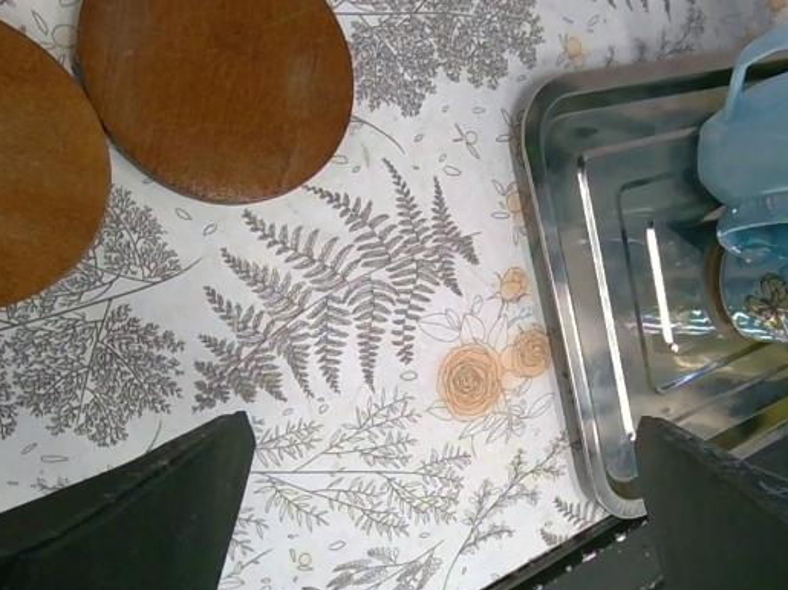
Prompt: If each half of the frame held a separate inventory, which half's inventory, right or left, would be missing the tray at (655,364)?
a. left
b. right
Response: a.

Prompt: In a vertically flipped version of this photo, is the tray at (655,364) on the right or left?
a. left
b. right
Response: b.

